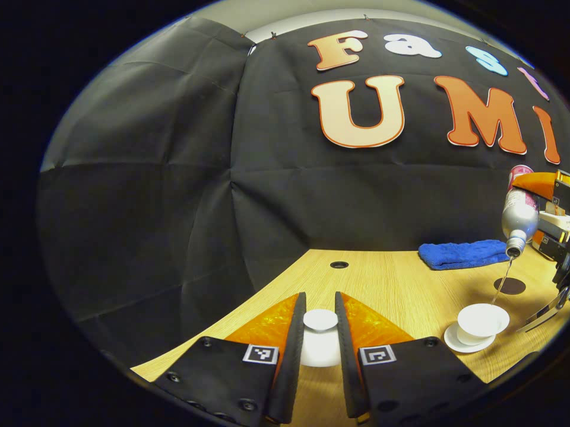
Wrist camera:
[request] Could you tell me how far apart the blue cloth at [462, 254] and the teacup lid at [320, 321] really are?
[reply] 58.8 centimetres
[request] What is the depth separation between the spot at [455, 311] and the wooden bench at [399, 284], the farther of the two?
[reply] 17.2 centimetres
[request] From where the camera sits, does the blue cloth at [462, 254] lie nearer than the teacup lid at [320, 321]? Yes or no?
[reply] no
